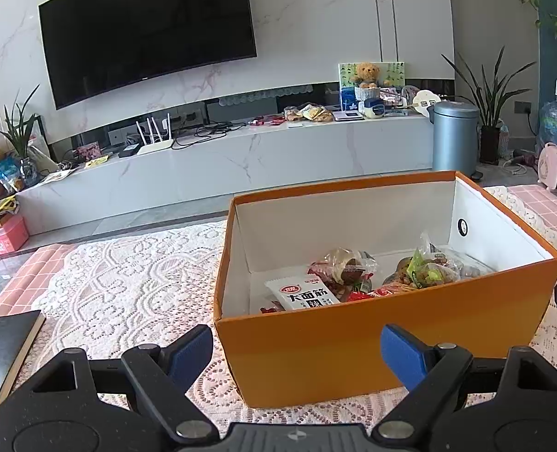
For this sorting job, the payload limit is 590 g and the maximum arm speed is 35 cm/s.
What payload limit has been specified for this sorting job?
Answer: 590 g
What's the camera depth reading for the open orange box near <368, 346> in metres?
Answer: 0.237
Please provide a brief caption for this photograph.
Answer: Robot gripper facing packaged items in a box
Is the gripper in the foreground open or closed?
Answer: The gripper is open.
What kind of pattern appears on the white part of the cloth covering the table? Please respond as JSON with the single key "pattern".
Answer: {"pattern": "lace-like"}
